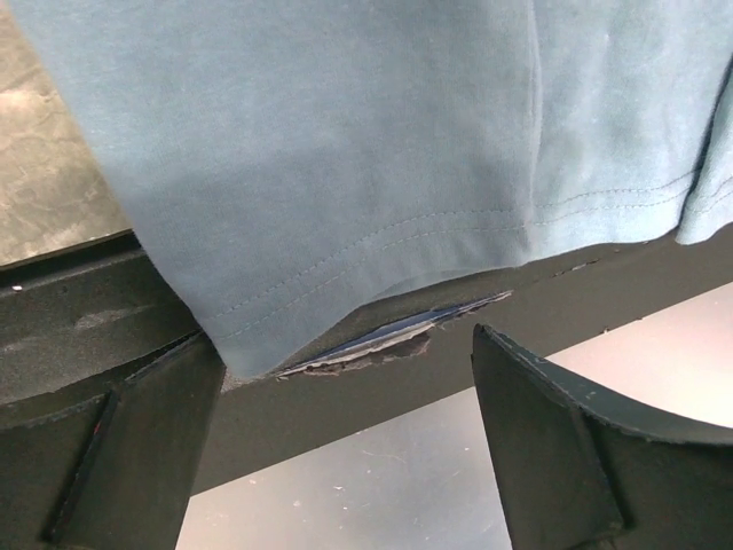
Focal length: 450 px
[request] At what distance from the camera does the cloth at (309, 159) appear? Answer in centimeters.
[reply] 12.5 cm
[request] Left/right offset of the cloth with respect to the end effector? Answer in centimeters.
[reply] left by 1.0 cm
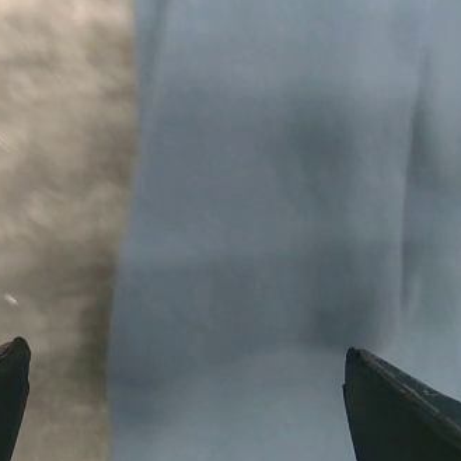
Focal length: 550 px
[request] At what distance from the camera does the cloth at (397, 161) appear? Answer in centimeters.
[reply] 18.5 cm
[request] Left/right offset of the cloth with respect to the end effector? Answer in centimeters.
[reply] right by 6.9 cm
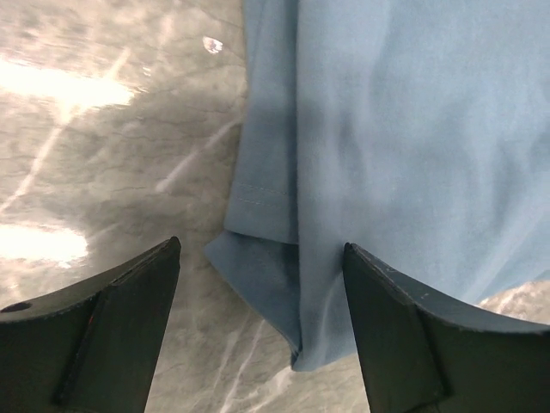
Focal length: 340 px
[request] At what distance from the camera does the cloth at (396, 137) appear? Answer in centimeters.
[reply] 16.9 cm
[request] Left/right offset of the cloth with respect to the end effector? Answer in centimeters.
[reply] right by 6.7 cm
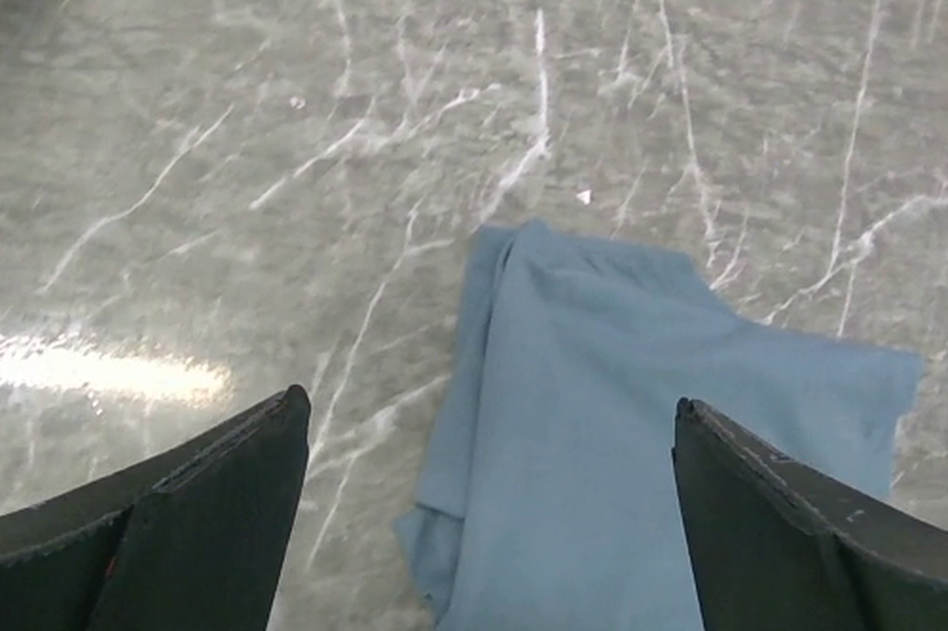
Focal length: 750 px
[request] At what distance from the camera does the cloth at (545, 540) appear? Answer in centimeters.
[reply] 40.9 cm
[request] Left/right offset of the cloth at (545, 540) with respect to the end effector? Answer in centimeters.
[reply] right by 1.9 cm
